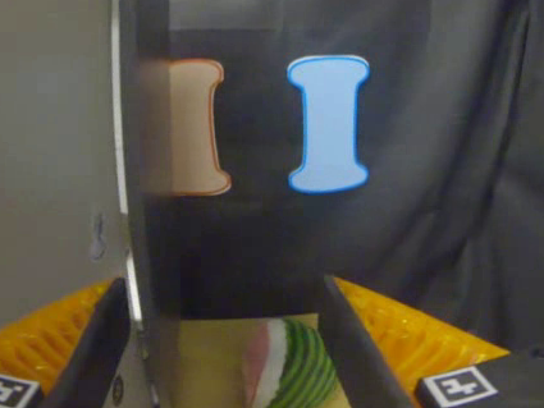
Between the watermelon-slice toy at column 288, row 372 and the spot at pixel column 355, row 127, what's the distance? 22.1 inches
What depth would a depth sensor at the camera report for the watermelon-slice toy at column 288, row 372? 27.2 inches
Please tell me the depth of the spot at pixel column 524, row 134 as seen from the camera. 30.7 inches
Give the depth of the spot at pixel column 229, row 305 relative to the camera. 40.6 inches
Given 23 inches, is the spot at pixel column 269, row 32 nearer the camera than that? No
